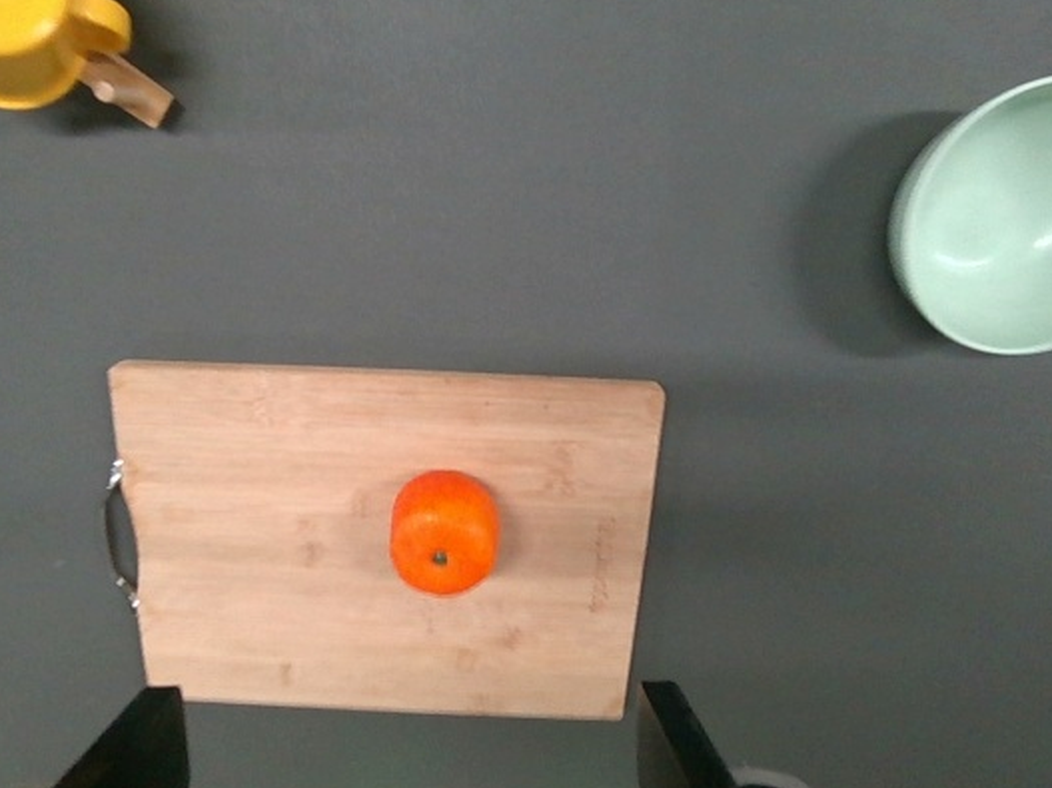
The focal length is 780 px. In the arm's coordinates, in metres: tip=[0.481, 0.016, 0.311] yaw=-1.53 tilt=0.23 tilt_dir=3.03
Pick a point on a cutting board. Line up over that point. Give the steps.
Cutting board: pixel (264, 471)
Where the gripper would land: (462, 387)
Gap right in the image ≈ -0.124 m
Gap up in the image ≈ -0.053 m
Image right, in the arm's axes = (cos(yaw), sin(yaw)) = (cos(-1.53), sin(-1.53)) = (0.041, -0.999)
Image up, in the arm's axes = (-sin(yaw), cos(yaw)) = (0.999, 0.041)
Move = gap right · image right + gap up · image up = -0.124 · (0.041, -0.999) + (-0.053) · (0.999, 0.041) = (-0.058, 0.122) m
New position = tip + move = (0.481, 0.016) + (-0.058, 0.122) = (0.423, 0.138) m
Length of the move = √((-0.058)² + 0.122²) = 0.135 m
Lined up to begin with (within 0.02 m)? 0.135 ≥ 0.02, so no
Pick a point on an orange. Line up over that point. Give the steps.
Orange: pixel (446, 527)
Where the gripper would land: (462, 387)
Gap right in the image ≈ -0.009 m
Gap up in the image ≈ -0.067 m
Image right, in the arm's axes = (cos(yaw), sin(yaw)) = (cos(-1.53), sin(-1.53)) = (0.041, -0.999)
Image up, in the arm's axes = (-sin(yaw), cos(yaw)) = (0.999, 0.041)
Move = gap right · image right + gap up · image up = -0.009 · (0.041, -0.999) + (-0.067) · (0.999, 0.041) = (-0.067, 0.006) m
New position = tip + move = (0.481, 0.016) + (-0.067, 0.006) = (0.414, 0.022) m
Length of the move = √((-0.067)² + 0.006²) = 0.067 m
Lined up to begin with (within 0.02 m)? 0.067 ≥ 0.02, so no
